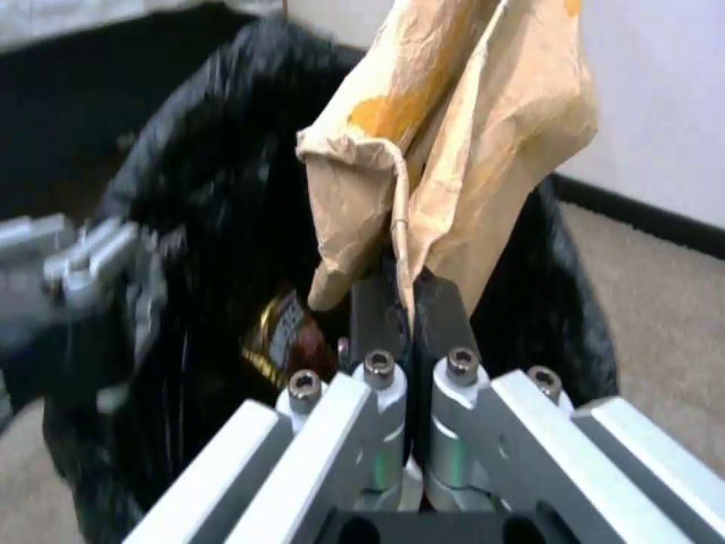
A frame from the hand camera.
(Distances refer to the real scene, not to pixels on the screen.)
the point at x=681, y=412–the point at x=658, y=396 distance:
3.1 cm.
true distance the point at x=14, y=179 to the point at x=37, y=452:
29.4 cm.
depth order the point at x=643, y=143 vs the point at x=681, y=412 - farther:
The point at x=643, y=143.
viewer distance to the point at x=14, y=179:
52.8 cm.
